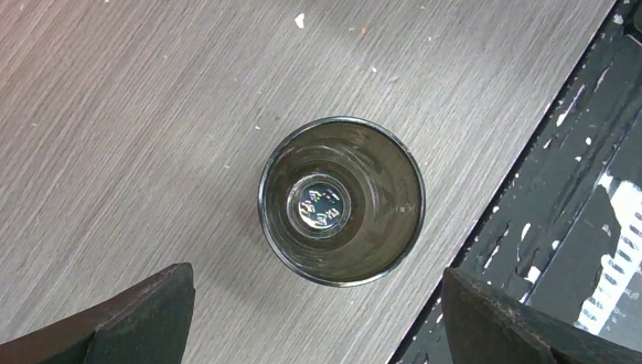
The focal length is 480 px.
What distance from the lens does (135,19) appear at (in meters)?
0.33

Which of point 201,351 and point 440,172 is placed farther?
point 440,172

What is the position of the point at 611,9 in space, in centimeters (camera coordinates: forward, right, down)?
(39.1, 23.5, -13.9)

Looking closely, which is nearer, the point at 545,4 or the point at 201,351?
the point at 201,351

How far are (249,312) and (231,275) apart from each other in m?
0.03

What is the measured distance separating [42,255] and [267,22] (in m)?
0.22

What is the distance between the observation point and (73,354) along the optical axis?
7.8 cm

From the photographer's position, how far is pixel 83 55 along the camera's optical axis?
1.069 feet

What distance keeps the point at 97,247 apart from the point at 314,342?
0.16 metres

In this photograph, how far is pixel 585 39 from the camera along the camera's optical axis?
15.02 inches

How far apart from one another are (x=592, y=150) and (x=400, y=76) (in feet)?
0.54

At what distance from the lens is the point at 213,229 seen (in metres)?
0.33

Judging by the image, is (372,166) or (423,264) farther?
(423,264)

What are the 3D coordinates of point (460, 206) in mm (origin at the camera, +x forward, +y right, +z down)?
(356, 104, 19)

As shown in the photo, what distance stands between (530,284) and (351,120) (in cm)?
21.0

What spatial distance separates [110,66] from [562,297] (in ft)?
1.21

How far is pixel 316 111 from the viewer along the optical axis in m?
0.35

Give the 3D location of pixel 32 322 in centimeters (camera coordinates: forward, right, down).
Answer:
(30.7, -19.0, 9.3)

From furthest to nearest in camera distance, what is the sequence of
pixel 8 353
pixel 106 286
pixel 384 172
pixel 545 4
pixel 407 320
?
1. pixel 545 4
2. pixel 407 320
3. pixel 106 286
4. pixel 384 172
5. pixel 8 353

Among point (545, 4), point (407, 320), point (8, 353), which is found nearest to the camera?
point (8, 353)

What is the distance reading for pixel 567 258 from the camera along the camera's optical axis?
36.2 cm

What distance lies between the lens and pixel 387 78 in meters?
0.35

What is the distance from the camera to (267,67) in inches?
13.51
